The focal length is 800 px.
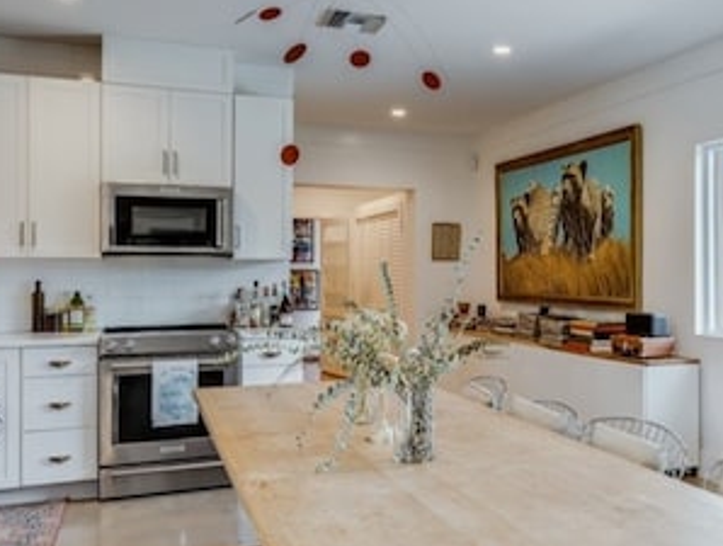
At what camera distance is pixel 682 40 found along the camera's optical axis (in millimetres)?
4510

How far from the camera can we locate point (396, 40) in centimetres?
473

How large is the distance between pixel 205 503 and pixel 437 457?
2759mm

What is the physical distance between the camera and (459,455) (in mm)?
2319

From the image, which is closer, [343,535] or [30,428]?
[343,535]

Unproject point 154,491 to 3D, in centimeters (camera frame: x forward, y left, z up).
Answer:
(489, 118, -127)

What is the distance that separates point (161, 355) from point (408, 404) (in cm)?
289

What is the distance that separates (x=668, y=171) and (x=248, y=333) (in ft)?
9.41

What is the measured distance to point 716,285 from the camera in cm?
470

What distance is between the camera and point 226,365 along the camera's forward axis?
4.95 meters

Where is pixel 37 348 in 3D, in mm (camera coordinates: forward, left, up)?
(4744, 1768, -415)

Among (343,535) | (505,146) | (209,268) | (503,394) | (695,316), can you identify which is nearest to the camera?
(343,535)

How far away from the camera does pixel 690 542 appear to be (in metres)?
1.55

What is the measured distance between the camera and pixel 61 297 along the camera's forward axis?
210 inches

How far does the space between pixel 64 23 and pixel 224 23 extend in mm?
914

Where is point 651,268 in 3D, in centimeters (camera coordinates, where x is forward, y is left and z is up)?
(516, -197, 3)

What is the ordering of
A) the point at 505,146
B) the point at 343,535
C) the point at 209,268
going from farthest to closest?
the point at 505,146
the point at 209,268
the point at 343,535

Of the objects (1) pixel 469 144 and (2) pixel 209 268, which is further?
(1) pixel 469 144

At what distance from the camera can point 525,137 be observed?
6.84 m

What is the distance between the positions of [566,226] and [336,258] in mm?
4709

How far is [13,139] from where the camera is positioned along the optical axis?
4960 mm

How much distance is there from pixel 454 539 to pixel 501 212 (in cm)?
580

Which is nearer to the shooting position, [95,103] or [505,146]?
[95,103]
